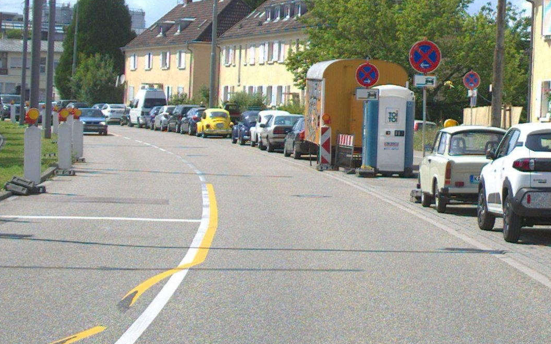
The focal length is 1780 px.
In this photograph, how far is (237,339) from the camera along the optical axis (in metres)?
12.1

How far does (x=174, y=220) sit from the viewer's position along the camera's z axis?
2427 centimetres

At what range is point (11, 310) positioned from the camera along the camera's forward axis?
1370cm

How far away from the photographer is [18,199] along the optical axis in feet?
94.6

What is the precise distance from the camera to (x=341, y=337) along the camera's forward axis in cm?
1225

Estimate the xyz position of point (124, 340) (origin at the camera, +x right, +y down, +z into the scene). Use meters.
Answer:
(-1.01, 1.12, 12.07)

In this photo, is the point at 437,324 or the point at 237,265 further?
the point at 237,265

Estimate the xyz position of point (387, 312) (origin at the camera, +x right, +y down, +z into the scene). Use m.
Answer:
(0.87, 1.08, 13.81)

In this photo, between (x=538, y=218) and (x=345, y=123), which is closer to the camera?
(x=538, y=218)

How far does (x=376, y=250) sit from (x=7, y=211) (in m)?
7.27

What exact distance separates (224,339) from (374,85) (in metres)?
32.7

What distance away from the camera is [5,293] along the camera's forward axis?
48.5 ft

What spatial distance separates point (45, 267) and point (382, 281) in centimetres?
336

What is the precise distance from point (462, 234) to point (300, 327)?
10391mm

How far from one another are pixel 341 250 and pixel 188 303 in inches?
221

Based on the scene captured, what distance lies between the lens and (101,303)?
1431 cm

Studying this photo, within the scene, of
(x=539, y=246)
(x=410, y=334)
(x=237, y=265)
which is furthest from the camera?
(x=539, y=246)

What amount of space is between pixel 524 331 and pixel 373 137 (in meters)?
36.3

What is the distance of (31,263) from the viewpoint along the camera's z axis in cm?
1749

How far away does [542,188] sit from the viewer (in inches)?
847

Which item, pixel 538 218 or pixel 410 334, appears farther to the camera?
pixel 538 218

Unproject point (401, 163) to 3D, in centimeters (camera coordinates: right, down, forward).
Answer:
(321, -23, 4521)

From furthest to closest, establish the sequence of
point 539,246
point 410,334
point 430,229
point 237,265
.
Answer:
point 430,229
point 539,246
point 237,265
point 410,334
